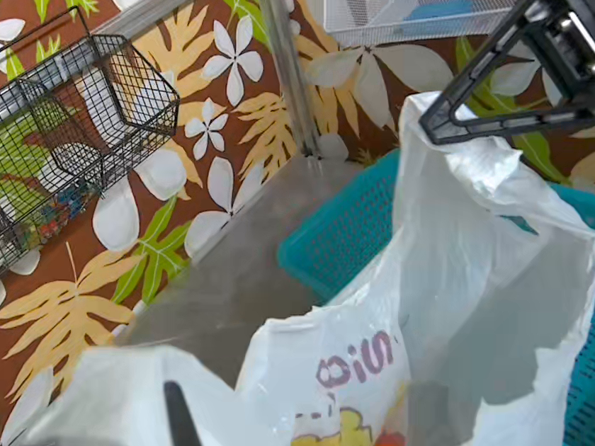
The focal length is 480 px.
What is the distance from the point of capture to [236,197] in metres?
0.900

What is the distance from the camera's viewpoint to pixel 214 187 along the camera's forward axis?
84.5 cm

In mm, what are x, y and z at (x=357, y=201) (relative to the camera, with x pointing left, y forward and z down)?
(-72, 698, -31)

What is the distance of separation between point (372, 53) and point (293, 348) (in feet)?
2.167

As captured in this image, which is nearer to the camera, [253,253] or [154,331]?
[154,331]

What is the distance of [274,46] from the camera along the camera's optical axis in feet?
2.868

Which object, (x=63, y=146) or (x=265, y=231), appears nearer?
(x=63, y=146)

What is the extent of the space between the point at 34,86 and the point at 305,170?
537 millimetres

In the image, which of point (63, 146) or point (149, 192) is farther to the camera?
point (149, 192)

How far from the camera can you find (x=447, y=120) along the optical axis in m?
0.264

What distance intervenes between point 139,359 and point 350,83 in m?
0.834

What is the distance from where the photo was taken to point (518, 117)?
25.9cm

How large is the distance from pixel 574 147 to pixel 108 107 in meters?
0.617

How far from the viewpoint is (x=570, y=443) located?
1.793ft

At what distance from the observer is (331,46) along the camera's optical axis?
2.781ft

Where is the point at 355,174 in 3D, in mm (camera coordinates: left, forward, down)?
(-91, 893, -83)

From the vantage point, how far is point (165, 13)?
63.7 cm
